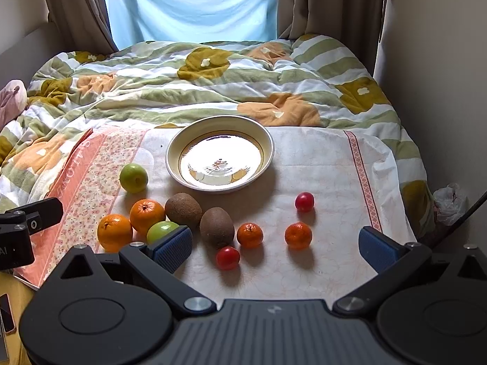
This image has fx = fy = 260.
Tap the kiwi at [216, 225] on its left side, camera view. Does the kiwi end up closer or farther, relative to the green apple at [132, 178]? Farther.
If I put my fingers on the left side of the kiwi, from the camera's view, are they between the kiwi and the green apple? Yes.
